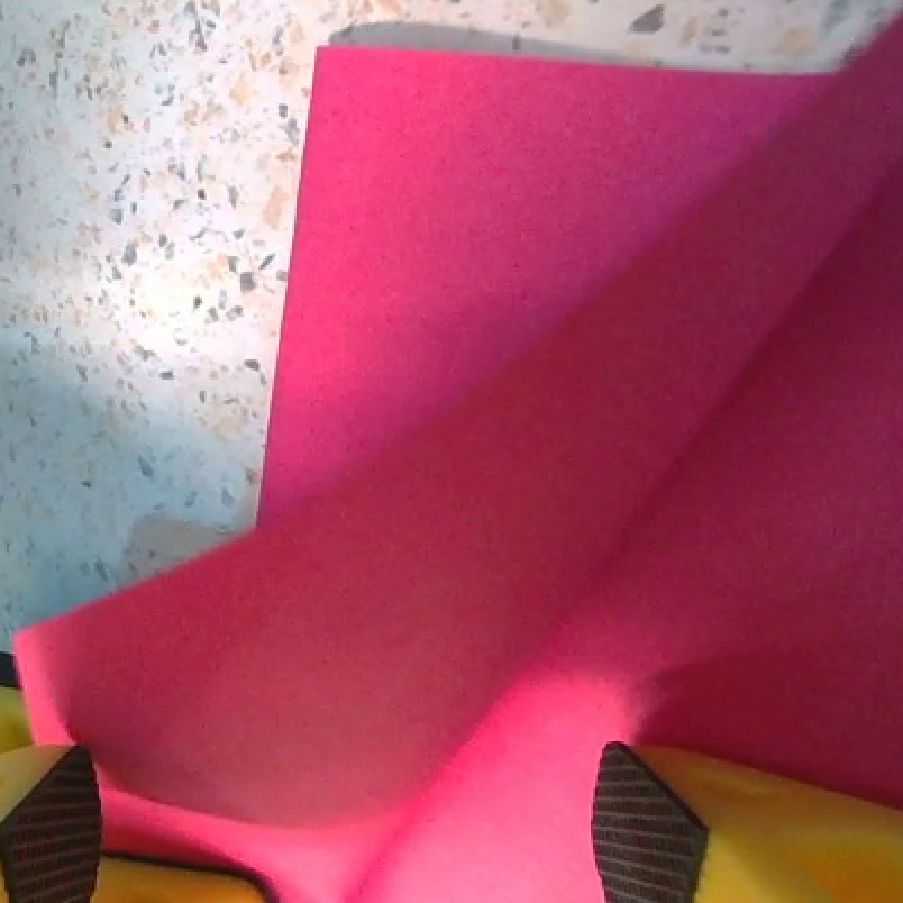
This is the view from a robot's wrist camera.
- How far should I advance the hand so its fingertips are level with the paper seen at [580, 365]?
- 0.6 inches
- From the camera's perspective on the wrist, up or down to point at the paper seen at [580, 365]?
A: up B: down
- A
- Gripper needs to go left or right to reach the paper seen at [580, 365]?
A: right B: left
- A
